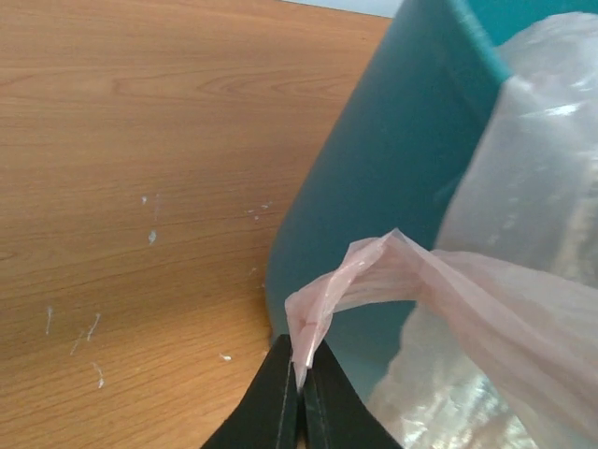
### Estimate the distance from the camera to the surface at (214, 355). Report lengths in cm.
roughly 29.3 cm

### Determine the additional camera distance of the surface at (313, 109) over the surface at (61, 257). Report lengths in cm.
roughly 19.6 cm

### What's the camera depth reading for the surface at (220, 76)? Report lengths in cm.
roughly 44.7 cm

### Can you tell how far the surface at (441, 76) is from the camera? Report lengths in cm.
roughly 10.5 cm

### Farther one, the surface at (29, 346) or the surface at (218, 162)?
the surface at (218, 162)

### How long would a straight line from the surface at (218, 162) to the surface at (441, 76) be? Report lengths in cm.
roughly 30.7 cm

